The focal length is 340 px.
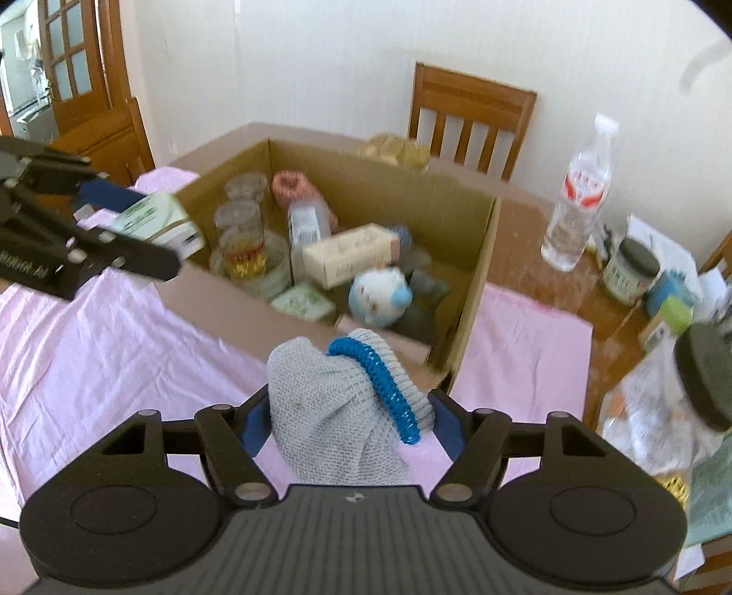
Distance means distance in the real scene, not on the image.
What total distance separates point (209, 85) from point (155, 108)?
52.9 centimetres

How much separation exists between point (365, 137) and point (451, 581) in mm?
1325

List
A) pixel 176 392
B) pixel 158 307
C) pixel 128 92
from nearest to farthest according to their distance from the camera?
1. pixel 176 392
2. pixel 158 307
3. pixel 128 92

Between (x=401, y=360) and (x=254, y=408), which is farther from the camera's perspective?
(x=401, y=360)

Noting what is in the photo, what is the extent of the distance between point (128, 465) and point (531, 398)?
31.5 centimetres

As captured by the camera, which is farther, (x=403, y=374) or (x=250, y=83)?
(x=250, y=83)

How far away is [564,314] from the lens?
1.153ft

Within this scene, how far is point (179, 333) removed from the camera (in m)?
0.310

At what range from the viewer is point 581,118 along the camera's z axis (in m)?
0.747

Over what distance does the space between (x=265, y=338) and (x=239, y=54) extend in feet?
4.752

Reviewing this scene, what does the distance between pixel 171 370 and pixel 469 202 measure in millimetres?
334

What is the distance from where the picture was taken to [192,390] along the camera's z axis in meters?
0.273

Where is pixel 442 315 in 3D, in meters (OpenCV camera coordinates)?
(0.090, 0.002, 0.339)

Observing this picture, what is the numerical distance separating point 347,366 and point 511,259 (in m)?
0.375

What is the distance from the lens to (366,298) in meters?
0.256

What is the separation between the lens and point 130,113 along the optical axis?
0.590 metres

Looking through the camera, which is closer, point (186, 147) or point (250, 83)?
point (250, 83)

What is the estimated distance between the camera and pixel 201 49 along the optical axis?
1.093 metres

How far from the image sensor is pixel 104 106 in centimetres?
135.7

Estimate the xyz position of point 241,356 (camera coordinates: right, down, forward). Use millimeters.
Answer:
(-103, 39, 299)

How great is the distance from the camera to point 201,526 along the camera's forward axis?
4.3 centimetres

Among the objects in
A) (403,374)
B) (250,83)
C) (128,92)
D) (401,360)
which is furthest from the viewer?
(128,92)

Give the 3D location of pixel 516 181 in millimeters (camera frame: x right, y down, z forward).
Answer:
(555, -455, 1011)
